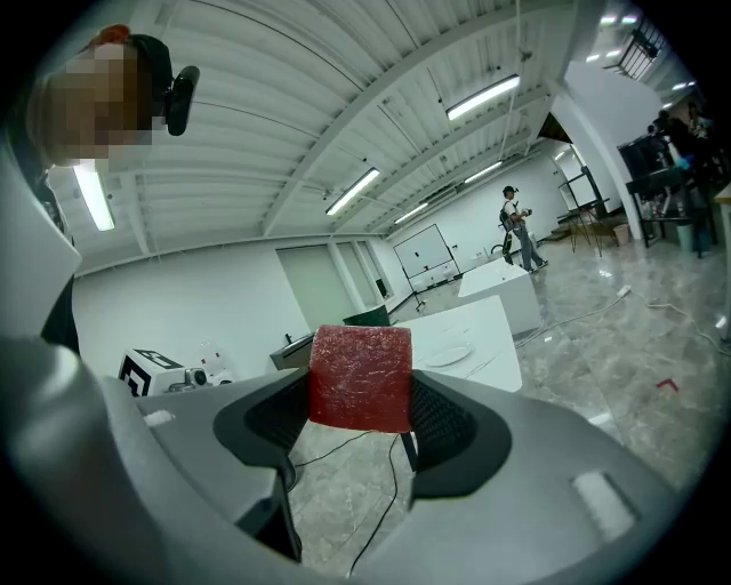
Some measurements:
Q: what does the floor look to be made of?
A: It looks like polished stone or marble-style tile.
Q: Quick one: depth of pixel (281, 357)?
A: ~2.25 m
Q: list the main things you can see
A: gripper, red object, white tables, plate, whiteboard, people, cables, ceiling lights
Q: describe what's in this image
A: A gripper holds a dark red block-like object up in a big white room with tables, a whiteboard and a few people around.
